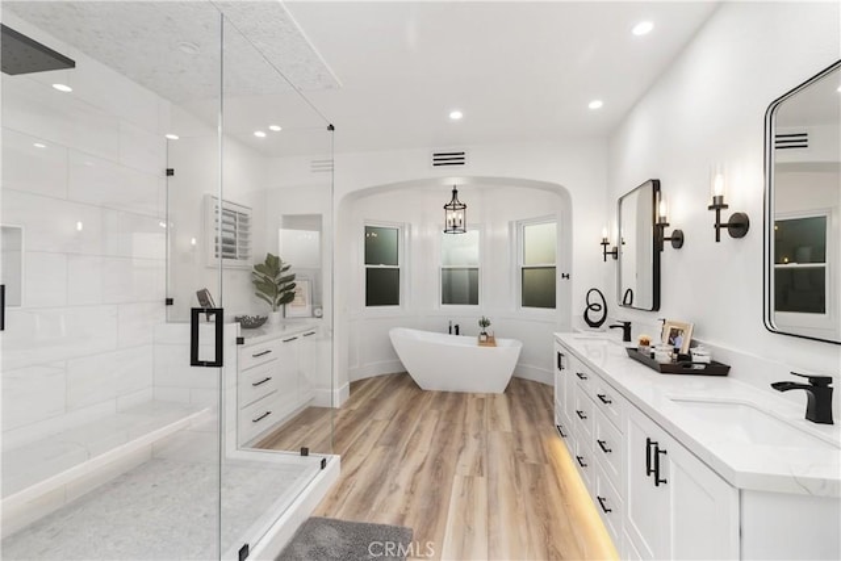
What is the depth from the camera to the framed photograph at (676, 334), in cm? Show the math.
Opposite edges: (678, 320), (679, 354)
Real size across the line of sight ≈ 19.7 cm
Apparent size = sqrt((679 - 678)^2 + (354 - 320)^2) = 34 px
Focal length ≈ 360 px
Distance = focal length * real size / apparent size = 360 * 19.7 / 34 = 208.6 cm
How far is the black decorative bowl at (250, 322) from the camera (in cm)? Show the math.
Opposite edges: (234, 319), (267, 319)
Real size across the line of sight ≈ 23.9 cm
Apparent size = 267 - 234 = 33 px
Distance = focal length * real size / apparent size = 360 * 23.9 / 33 = 260.7 cm
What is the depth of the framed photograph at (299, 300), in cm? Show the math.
Opposite edges: (298, 279), (298, 317)
Real size across the line of sight ≈ 31.5 cm
Apparent size = 317 - 279 = 38 px
Distance = focal length * real size / apparent size = 360 * 31.5 / 38 = 298.4 cm
